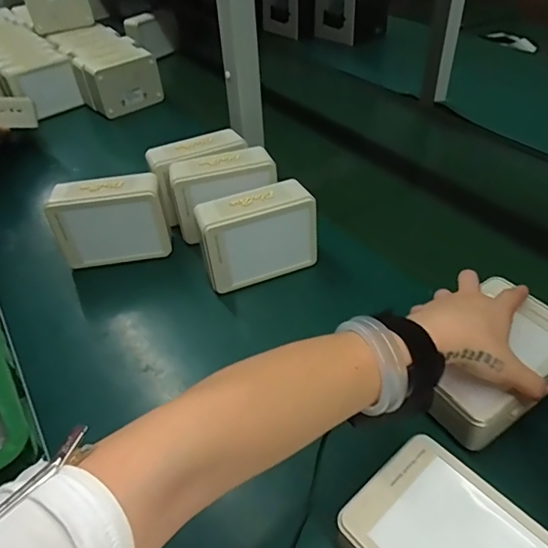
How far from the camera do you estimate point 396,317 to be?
35.3cm

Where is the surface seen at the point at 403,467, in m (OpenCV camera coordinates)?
(0.100, 0.149, 0.365)

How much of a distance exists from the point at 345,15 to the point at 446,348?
108.0 centimetres

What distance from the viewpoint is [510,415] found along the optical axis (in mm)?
403

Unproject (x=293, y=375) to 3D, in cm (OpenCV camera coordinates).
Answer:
(1.1, 5.8, 26.9)

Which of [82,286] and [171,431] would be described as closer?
[171,431]

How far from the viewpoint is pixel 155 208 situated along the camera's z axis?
0.592m

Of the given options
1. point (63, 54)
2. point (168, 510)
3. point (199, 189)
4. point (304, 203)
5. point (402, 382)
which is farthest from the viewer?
point (63, 54)

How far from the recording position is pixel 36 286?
622 millimetres

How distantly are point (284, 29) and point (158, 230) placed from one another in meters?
0.898

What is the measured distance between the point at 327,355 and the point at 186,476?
10.6 cm

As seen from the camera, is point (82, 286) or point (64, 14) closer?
point (82, 286)

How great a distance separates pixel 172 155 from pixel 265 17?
82.1 cm

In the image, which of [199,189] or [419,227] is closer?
[199,189]

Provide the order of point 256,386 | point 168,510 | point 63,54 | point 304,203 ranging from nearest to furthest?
point 168,510 < point 256,386 < point 304,203 < point 63,54

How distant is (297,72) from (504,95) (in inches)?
22.57

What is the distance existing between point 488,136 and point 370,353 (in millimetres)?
759

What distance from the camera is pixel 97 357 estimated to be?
552mm

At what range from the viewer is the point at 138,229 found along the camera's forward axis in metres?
0.611

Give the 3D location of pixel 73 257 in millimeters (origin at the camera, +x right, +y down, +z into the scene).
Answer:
(-258, -21, 609)

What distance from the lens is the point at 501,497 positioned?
34.8cm

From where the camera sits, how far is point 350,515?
0.343 m

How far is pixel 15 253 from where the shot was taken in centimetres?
66.9
